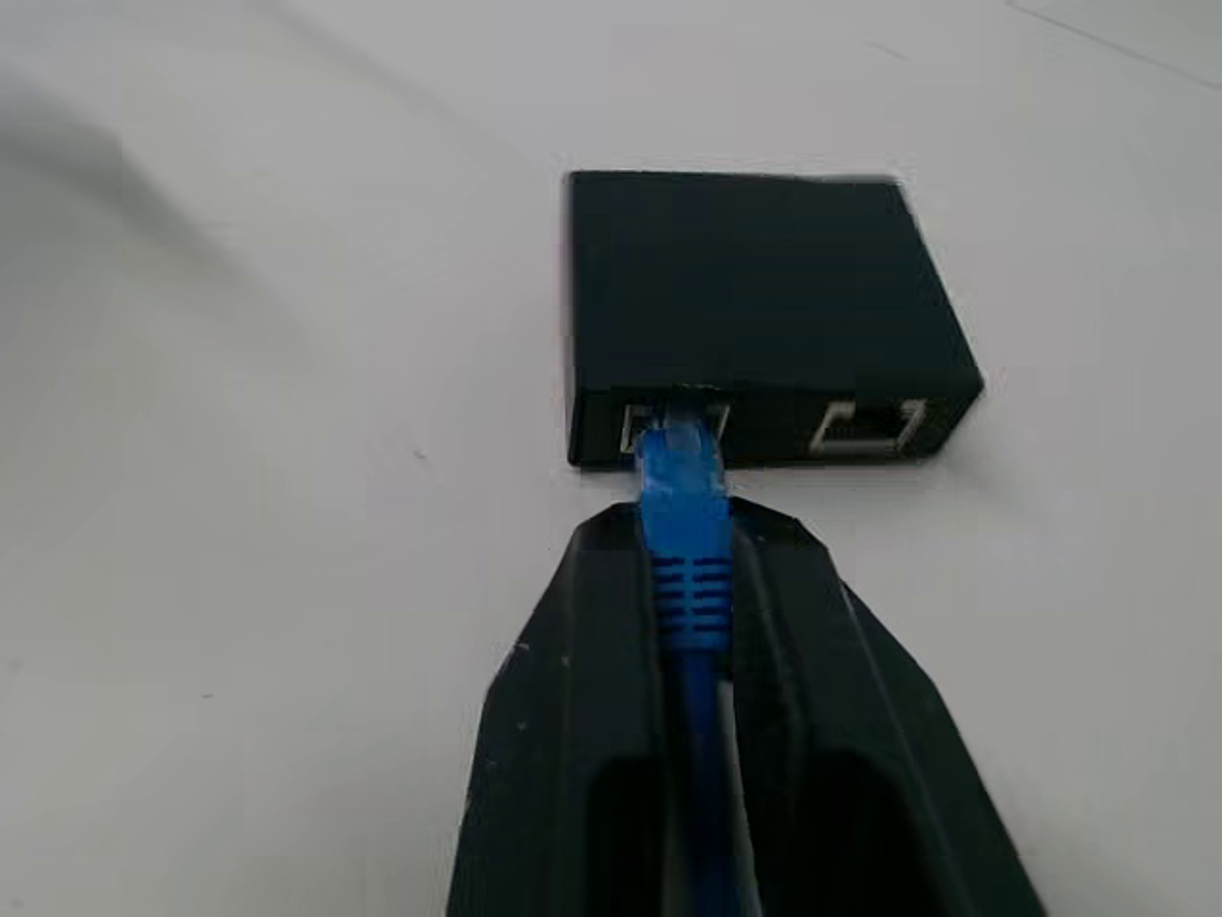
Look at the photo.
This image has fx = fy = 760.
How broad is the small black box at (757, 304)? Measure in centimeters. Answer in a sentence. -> Width-wise, the small black box at (757, 304) comes in at 5.7 cm.
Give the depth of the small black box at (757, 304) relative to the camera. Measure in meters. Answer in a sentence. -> Measured from the camera, the small black box at (757, 304) is 0.109 m away.
